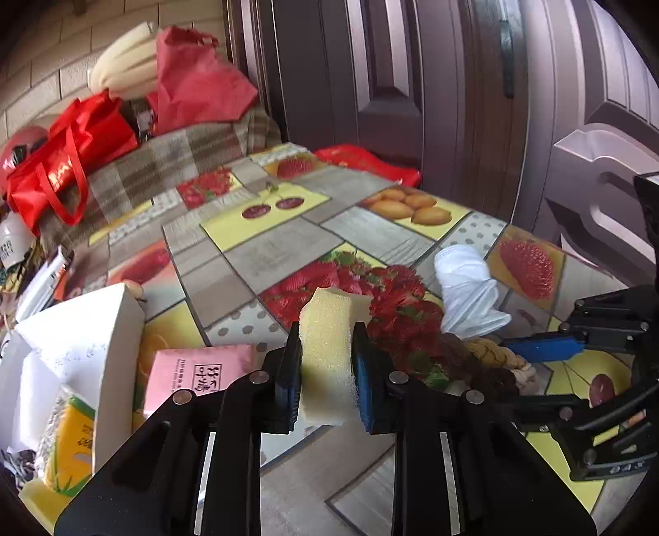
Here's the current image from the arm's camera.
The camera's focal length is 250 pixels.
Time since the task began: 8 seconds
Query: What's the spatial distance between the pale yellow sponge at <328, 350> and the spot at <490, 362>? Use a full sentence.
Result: distance from the pale yellow sponge at <328, 350> to the spot at <490, 362> is roughly 0.090 m
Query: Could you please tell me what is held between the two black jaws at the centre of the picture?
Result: A pale yellow sponge.
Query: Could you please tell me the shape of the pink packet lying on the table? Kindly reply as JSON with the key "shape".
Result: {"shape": "rectangular"}
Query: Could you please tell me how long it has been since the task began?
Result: It has been 8 seconds since the task began.
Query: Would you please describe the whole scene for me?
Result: A black two-jawed gripper holds a pale yellow sponge above a table covered with a fruit-print cloth. A pink packet, a white open box and a crumpled white item are on the table, with shiny red bags towards the back left. Dark panelled furniture or doors stand in the background.
